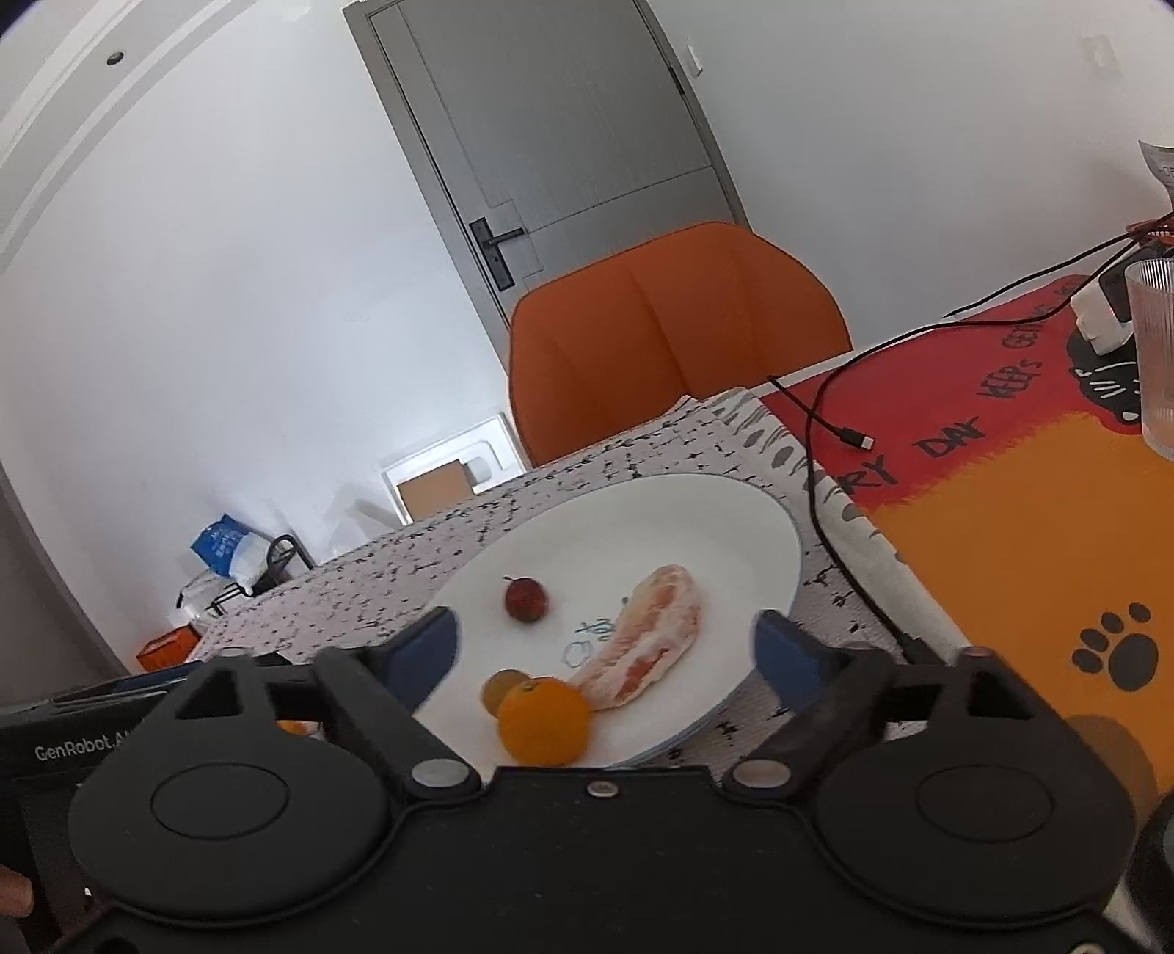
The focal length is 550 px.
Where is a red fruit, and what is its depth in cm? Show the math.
Position in the image: (527, 601)
Edge pixels: (526, 577), (526, 623)
Apparent size = 623 - 577 = 46 px
Physical size ≈ 2.5 cm
Distance = focal length · physical size / apparent size = 550 · 2.5 / 46 = 29.9 cm
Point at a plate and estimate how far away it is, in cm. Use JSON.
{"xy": [723, 528], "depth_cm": 27.3}
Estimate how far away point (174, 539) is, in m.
1.778
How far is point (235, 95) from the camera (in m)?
1.183
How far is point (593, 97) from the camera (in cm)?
135.9
